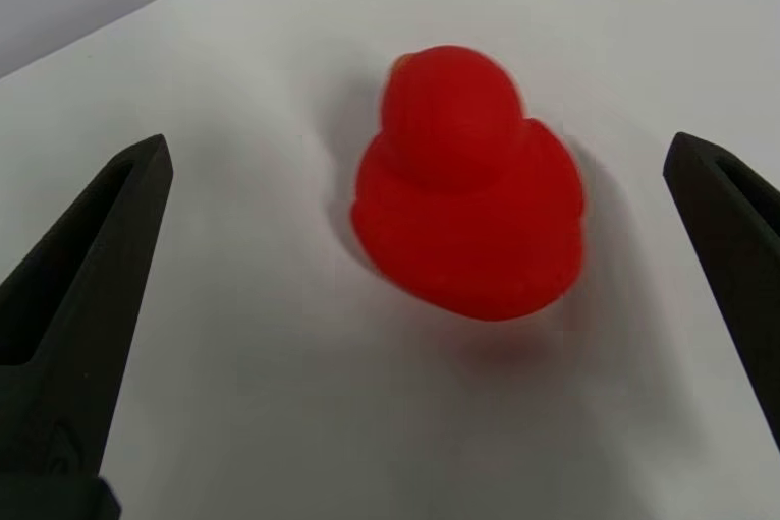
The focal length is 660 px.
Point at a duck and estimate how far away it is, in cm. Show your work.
Pixel: (468, 218)
Edge pixels: (440, 307), (514, 84)
Size in the image = √((514 - 440)² + (307 - 84)²) = 235 px
True size ≈ 4.8 cm
Depth = focal length · true size / size in the image = 660 · 4.8 / 235 = 13.5 cm
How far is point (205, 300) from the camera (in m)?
0.147
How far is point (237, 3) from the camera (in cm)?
19.0
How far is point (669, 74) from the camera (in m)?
0.171
